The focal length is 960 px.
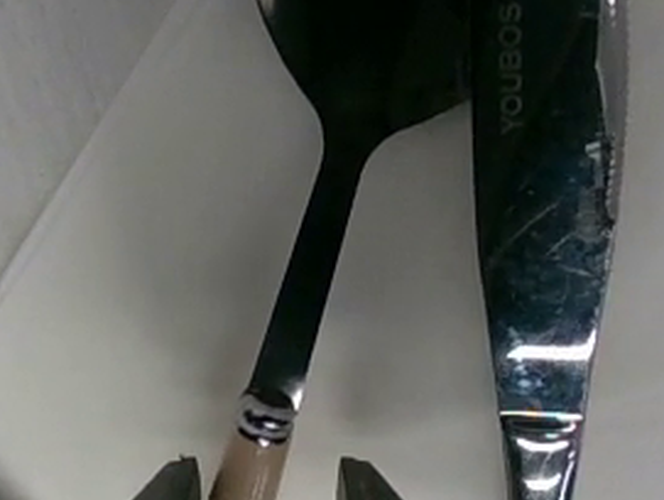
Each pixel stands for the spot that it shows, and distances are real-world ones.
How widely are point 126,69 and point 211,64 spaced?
0.01 meters

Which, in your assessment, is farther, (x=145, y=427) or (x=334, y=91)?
(x=145, y=427)

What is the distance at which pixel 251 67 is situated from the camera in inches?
4.93

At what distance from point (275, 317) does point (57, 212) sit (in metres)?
0.04

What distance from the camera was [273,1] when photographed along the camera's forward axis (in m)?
0.11

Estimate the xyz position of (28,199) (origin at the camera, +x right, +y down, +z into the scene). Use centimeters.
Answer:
(-4.6, -0.8, 14.5)

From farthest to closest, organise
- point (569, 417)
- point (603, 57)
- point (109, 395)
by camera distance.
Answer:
point (109, 395) → point (569, 417) → point (603, 57)

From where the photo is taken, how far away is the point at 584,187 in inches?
4.57

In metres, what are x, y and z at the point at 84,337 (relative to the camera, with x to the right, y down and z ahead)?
(-0.042, 0.015, 0.160)

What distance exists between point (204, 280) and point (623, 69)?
67 mm

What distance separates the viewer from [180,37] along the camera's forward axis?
125 mm

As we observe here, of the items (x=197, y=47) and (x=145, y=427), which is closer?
(x=197, y=47)

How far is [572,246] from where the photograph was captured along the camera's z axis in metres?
0.12

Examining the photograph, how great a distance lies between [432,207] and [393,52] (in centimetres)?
2.4

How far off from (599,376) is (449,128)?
0.04 metres

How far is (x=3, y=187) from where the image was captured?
0.476 ft

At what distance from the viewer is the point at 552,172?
0.383ft

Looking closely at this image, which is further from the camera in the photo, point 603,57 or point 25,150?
point 25,150

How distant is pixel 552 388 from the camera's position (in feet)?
0.45

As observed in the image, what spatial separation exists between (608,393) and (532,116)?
0.160 feet

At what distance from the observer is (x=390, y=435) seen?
15.6cm

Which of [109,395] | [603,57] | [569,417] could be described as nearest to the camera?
[603,57]

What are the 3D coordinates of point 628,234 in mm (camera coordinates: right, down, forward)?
(38, -2, 126)
